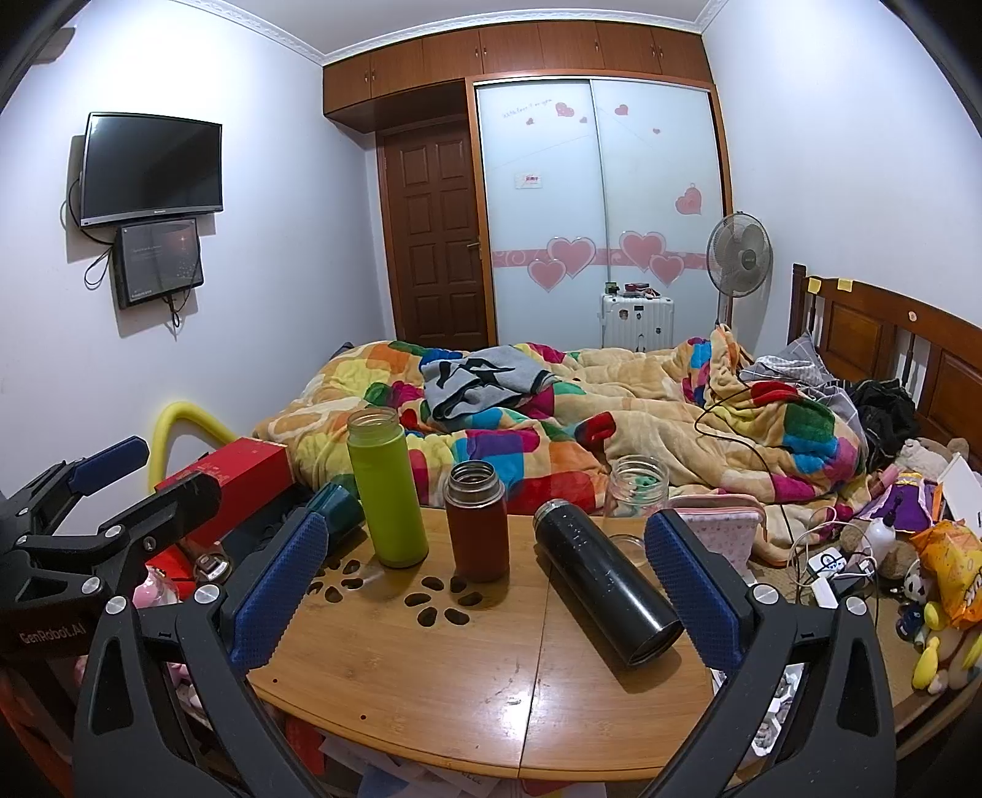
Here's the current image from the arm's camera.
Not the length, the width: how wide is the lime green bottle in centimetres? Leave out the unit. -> 5.9
